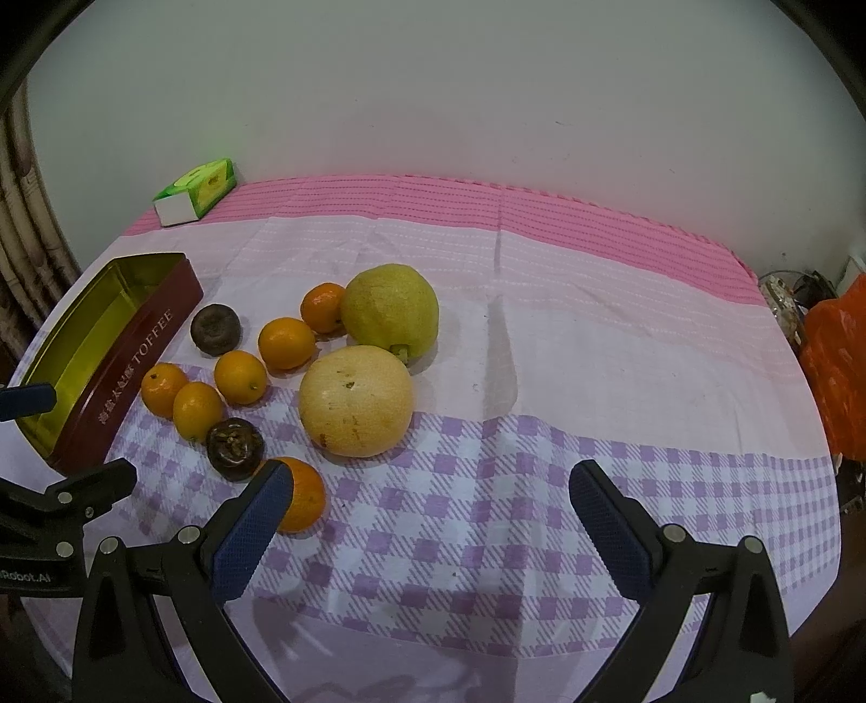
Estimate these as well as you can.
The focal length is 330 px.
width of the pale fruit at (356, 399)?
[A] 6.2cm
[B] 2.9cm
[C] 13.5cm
A
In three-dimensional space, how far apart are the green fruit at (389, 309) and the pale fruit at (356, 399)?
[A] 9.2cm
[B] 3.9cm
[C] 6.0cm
C
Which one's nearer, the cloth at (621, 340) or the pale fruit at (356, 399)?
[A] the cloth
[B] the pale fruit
B
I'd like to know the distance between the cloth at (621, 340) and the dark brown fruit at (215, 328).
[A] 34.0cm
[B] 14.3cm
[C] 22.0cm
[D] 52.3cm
A
